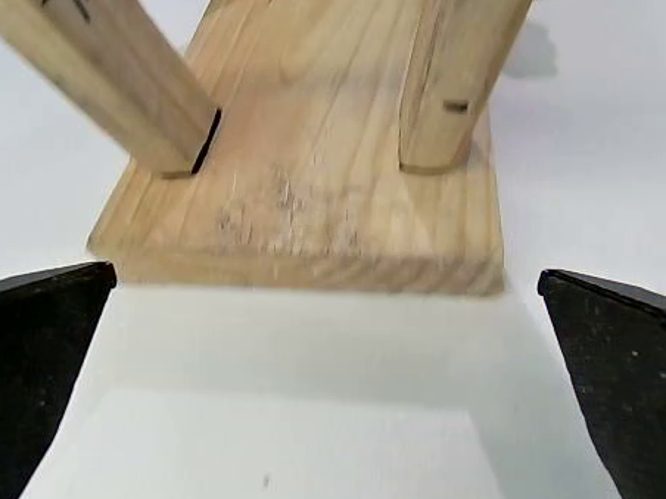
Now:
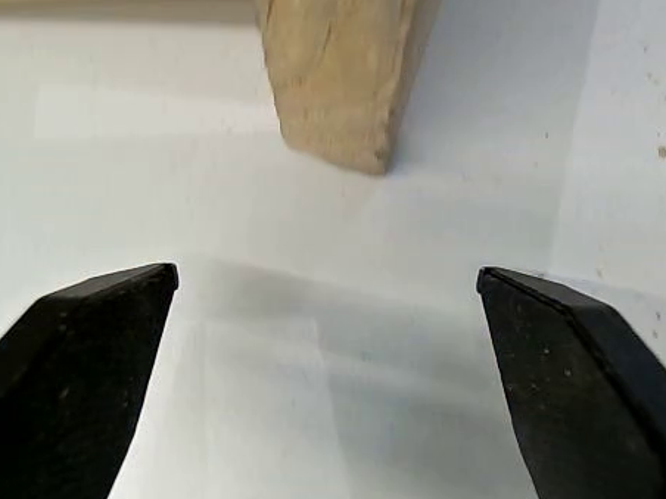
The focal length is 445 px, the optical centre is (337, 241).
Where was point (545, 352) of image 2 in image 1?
on the gripper
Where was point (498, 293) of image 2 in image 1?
on the gripper
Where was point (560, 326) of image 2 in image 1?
on the gripper
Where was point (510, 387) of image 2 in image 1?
on the gripper
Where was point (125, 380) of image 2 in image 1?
on the gripper
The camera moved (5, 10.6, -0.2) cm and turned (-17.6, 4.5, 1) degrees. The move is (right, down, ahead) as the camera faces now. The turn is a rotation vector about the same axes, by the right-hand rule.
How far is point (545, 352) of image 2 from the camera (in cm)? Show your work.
In image 1: it moves with the camera, so can't triangulate
Estimated depth ≈ 7.4 cm
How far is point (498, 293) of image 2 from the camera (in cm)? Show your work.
In image 1: it moves with the camera, so can't triangulate
Estimated depth ≈ 8.9 cm
